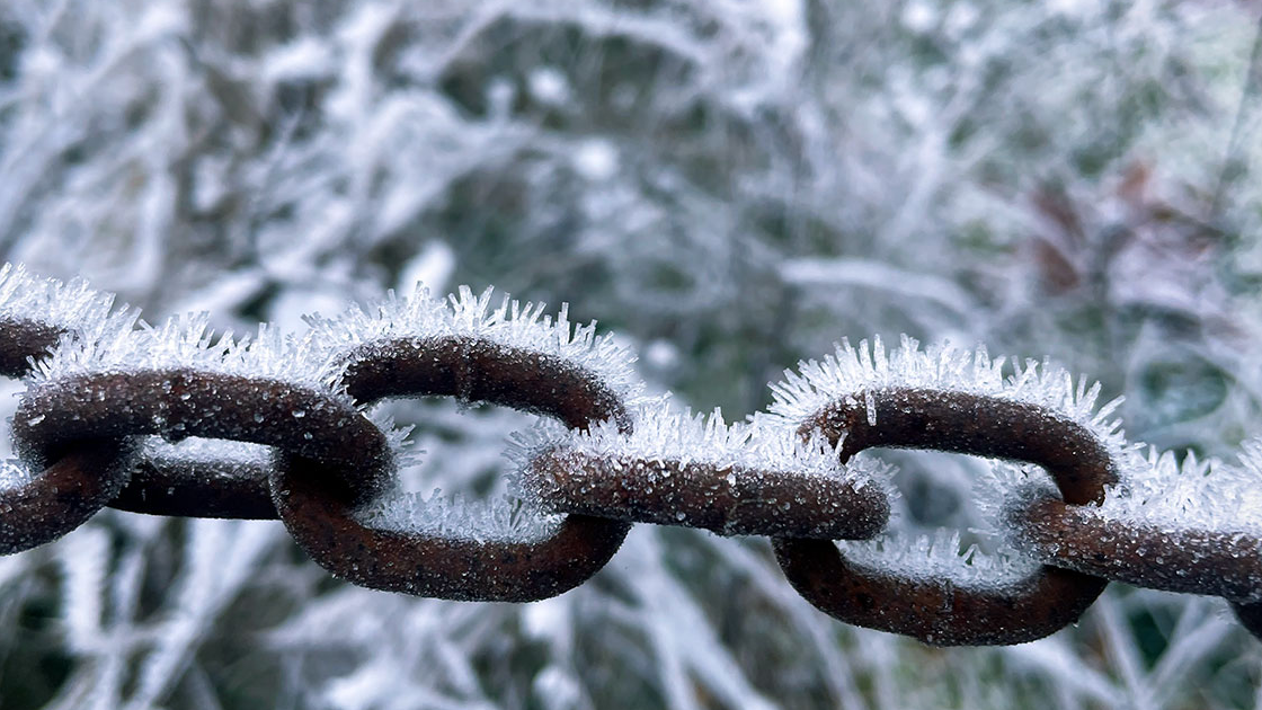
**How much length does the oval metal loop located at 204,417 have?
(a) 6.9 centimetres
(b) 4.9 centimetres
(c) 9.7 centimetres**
(b) 4.9 centimetres

